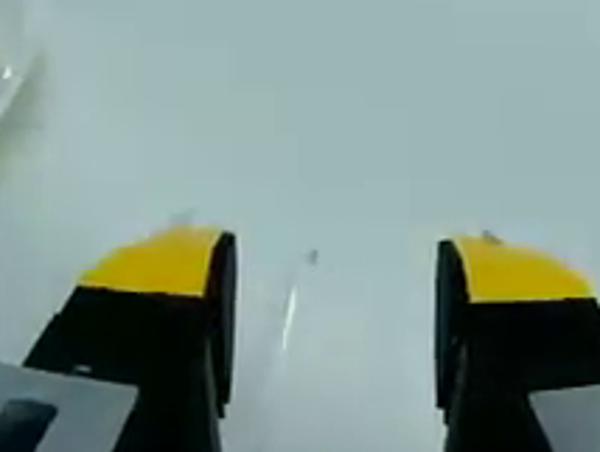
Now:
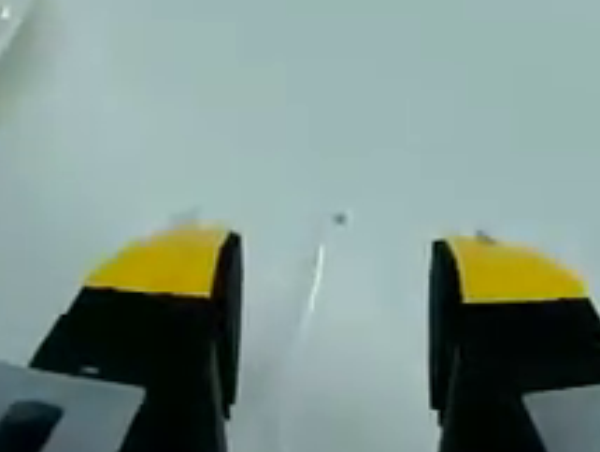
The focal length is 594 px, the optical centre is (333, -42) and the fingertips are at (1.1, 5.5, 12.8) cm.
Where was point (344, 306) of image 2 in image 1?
[320, 340]
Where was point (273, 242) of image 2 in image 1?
[261, 257]
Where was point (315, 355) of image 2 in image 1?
[292, 386]
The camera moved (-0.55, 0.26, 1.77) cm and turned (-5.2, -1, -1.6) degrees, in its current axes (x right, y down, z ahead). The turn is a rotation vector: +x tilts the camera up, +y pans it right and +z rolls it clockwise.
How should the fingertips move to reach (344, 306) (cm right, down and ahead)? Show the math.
In image 1: (320, 340)
Lens distortion: too large to triangulate
Depth by eye ≈ 15.9 cm
Right of the camera ≈ 0.4 cm
Down from the camera ≈ 10.6 cm
Offset = (right, down, depth) − fingertips = (0.4, 10.6, 15.9) − (1.1, 5.5, 12.8) = (-0.7, 5.1, 3.1) cm
Between the fingers? no
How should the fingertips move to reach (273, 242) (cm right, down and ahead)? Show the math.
In image 1: (261, 257)
Lens distortion: too large to triangulate
Depth by eye ≈ 17.3 cm
Right of the camera ≈ -1.9 cm
Down from the camera ≈ 9.1 cm
Offset = (right, down, depth) − fingertips = (-1.9, 9.1, 17.3) − (1.1, 5.5, 12.8) = (-3.0, 3.6, 4.5) cm
Between the fingers? no
